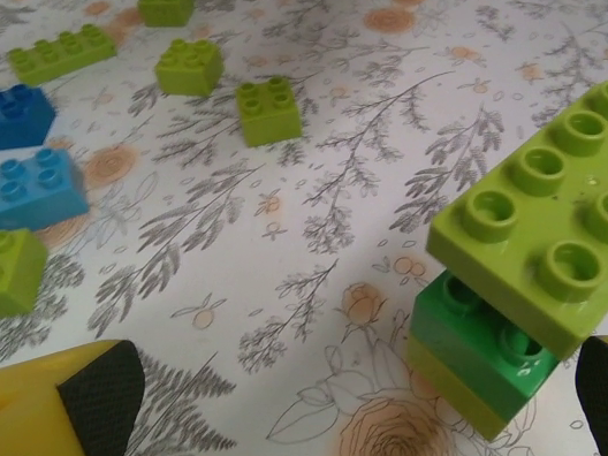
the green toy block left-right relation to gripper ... Right
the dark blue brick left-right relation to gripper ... Left
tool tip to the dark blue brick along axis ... 17 centimetres
